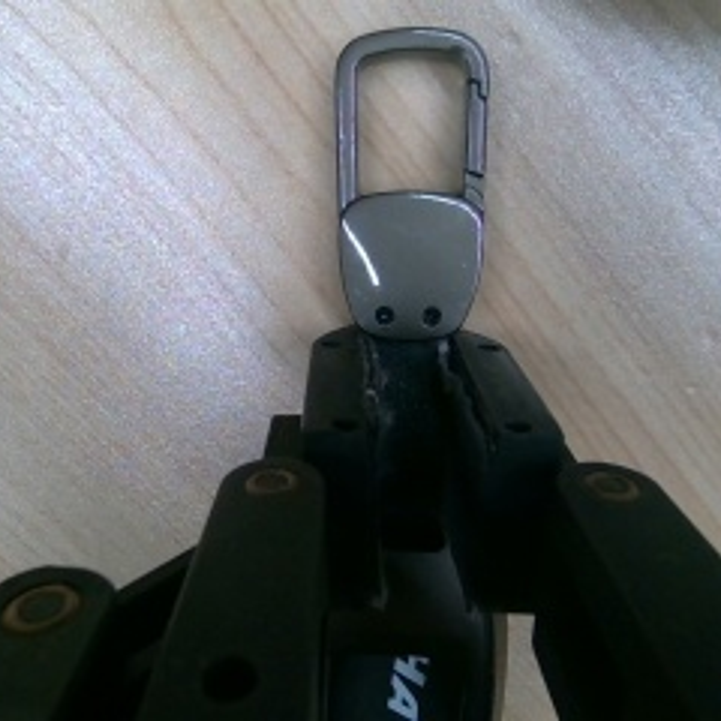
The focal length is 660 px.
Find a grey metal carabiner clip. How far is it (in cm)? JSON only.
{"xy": [410, 232], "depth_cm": 8.1}
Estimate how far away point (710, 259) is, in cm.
10.3
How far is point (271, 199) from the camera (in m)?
0.101
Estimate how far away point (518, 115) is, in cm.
9.7
